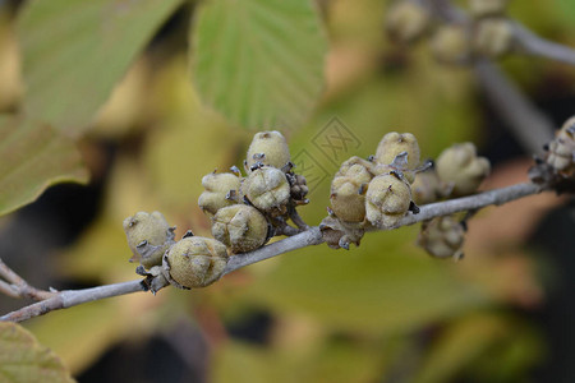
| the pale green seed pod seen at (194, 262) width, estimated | 0.010 m |
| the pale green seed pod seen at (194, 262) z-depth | 0.174 m |
